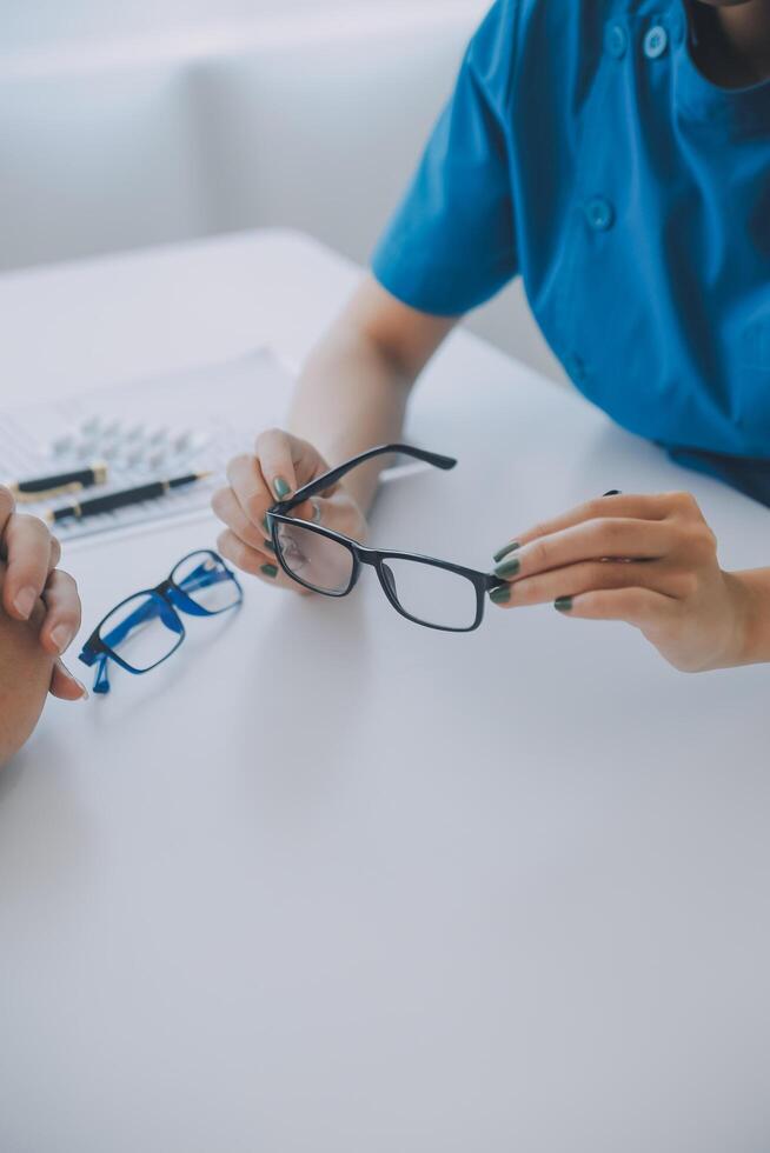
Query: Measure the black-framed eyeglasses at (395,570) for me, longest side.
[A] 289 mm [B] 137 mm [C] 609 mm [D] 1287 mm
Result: B
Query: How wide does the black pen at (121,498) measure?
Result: 11 mm
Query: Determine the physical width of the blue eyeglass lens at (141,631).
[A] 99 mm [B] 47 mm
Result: B
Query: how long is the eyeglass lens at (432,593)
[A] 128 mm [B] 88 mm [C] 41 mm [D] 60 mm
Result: D
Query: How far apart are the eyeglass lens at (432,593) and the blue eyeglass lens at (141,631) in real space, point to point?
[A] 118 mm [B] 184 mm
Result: B
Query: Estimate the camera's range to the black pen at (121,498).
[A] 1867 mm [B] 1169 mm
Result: B
